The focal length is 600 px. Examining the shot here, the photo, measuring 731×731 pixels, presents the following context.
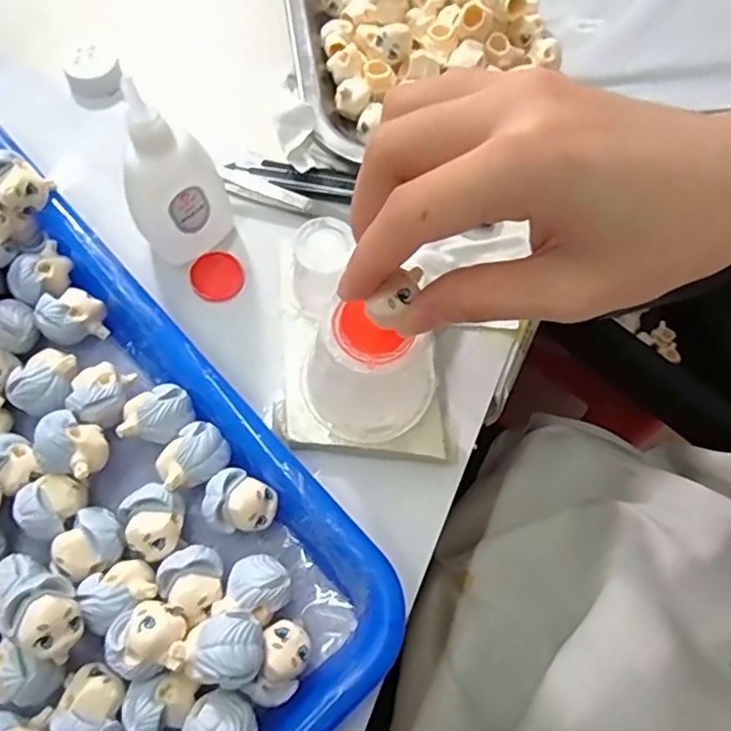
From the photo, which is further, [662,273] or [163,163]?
[163,163]

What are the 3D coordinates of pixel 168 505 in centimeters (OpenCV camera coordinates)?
(-7.7, 5.4, 23.5)

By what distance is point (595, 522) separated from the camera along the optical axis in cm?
36.1

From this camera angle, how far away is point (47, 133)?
0.33 metres

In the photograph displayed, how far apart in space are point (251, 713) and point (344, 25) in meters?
0.34

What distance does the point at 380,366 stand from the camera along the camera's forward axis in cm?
21.3

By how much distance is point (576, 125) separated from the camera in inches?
5.86

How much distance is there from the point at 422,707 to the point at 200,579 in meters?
0.19

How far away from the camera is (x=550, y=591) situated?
0.35 metres

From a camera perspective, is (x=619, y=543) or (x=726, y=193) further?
(x=619, y=543)

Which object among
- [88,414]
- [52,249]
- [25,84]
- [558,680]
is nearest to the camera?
[88,414]

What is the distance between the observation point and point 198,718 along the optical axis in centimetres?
20.3

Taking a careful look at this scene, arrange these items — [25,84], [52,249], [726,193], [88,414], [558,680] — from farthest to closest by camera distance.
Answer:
1. [25,84]
2. [558,680]
3. [52,249]
4. [88,414]
5. [726,193]

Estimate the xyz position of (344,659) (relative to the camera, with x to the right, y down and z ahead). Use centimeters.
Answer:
(-0.8, 11.0, 22.8)

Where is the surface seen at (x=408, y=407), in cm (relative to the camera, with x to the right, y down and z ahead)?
(1.9, 1.9, 26.9)

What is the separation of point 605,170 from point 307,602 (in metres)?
0.19

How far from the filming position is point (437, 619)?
0.37 meters

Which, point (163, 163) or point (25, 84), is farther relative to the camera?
point (25, 84)

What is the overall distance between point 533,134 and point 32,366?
21.5cm

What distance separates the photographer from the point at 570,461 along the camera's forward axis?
403 millimetres

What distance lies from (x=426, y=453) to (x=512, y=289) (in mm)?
106

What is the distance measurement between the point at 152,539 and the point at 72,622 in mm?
36

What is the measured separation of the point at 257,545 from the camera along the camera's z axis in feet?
0.81
